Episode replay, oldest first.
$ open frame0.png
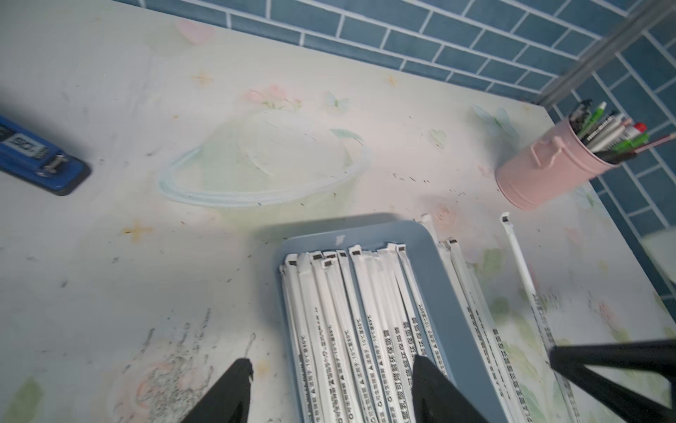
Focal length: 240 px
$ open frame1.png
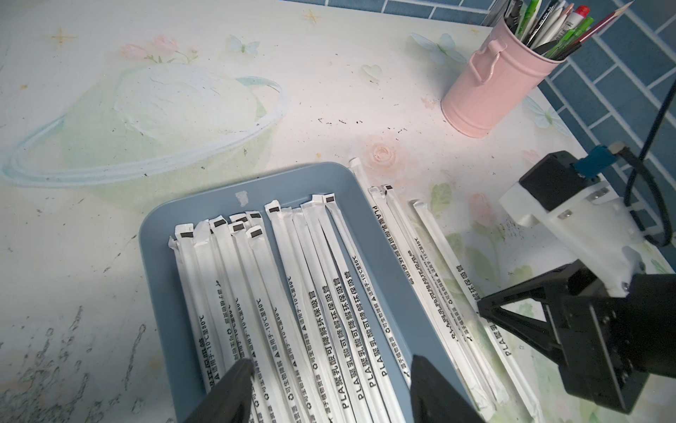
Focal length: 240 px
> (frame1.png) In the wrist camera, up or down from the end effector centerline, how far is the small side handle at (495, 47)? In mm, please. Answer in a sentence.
For the arm to point straight at the small side handle at (495, 47), its up/down shift in the gripper's own frame is 139 millimetres up.
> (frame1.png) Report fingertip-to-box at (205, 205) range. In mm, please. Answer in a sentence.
From the fingertips, the distance to the box at (205, 205) comes to 165 millimetres.
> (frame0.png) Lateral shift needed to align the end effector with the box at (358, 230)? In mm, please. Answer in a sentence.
The left/right gap between the gripper fingers and the box at (358, 230) measures 30 millimetres to the right.
